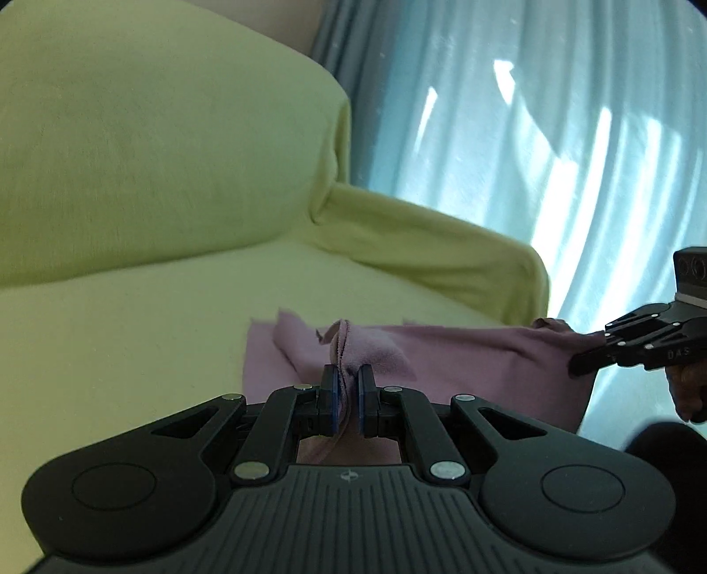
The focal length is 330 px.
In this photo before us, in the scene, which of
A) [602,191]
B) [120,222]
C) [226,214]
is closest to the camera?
[120,222]

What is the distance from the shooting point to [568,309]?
29.27 inches

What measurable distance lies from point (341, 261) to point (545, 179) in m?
0.564

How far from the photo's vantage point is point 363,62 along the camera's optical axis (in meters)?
0.756

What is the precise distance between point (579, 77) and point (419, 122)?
485 millimetres

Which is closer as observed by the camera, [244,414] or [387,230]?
[244,414]

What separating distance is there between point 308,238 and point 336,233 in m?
0.072

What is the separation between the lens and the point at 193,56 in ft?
1.076

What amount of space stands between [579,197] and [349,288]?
2.073ft

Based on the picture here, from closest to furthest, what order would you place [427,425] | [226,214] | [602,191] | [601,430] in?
[427,425] → [226,214] → [602,191] → [601,430]

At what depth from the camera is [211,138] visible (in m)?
0.426

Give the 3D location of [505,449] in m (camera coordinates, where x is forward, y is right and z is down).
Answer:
(0.064, 0.035, 0.034)

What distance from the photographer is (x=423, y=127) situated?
82.4 cm

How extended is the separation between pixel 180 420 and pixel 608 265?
3.095 feet

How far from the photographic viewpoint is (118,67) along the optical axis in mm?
246

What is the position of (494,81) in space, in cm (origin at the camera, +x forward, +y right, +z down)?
(68.7, 38.2, -58.5)

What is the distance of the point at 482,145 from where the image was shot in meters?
0.769

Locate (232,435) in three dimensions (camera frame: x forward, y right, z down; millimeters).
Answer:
(80, -32, 37)

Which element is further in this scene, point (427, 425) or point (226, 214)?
point (226, 214)

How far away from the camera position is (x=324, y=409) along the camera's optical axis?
9.9cm

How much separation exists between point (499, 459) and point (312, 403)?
0.061 m

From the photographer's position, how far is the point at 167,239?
17.09 inches

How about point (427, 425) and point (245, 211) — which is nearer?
point (427, 425)
